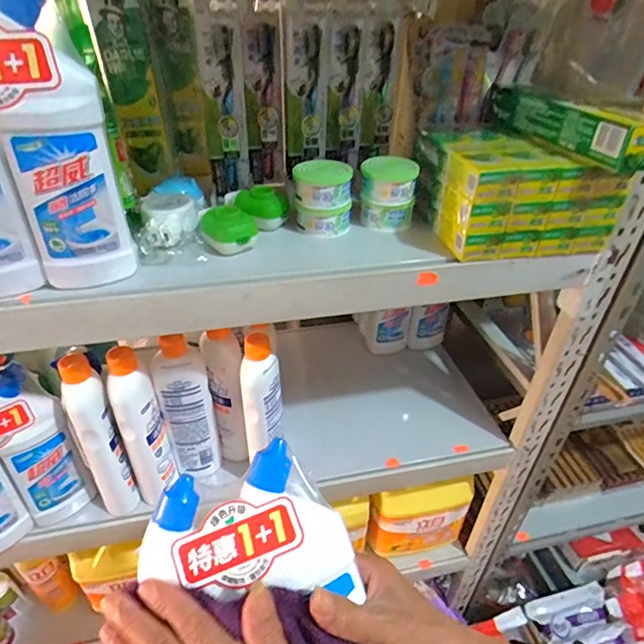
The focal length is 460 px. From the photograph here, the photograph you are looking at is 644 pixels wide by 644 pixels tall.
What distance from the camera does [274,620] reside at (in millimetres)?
311

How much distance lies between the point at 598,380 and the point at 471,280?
349mm

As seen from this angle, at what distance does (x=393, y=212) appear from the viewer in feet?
1.794

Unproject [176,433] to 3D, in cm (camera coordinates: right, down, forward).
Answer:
(-20.3, 15.6, 63.8)

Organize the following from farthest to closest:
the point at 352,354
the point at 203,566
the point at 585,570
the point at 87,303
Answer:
the point at 585,570 > the point at 352,354 > the point at 87,303 > the point at 203,566

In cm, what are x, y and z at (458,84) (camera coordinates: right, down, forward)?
(18.2, -31.7, 60.8)

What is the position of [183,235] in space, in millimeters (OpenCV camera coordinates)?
(-152, -95, 500)

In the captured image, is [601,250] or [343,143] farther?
[343,143]

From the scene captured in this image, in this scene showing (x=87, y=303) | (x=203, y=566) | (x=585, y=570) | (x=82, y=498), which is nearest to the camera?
(x=203, y=566)

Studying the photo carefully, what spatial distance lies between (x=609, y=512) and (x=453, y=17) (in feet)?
3.592

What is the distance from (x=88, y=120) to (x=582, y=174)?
46.9cm

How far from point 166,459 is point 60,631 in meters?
0.547

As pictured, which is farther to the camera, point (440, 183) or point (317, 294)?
point (440, 183)

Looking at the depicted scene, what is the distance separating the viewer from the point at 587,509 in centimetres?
107.1

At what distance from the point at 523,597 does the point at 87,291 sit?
1334 millimetres

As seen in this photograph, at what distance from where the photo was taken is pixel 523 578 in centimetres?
126.4

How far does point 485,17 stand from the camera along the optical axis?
24.87 inches

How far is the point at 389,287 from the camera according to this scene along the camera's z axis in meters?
0.508

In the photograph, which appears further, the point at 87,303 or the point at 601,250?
the point at 601,250

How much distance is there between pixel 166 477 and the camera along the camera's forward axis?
64.6 cm

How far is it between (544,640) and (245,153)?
4.014 ft

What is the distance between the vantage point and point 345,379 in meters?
0.990

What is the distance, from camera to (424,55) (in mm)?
613
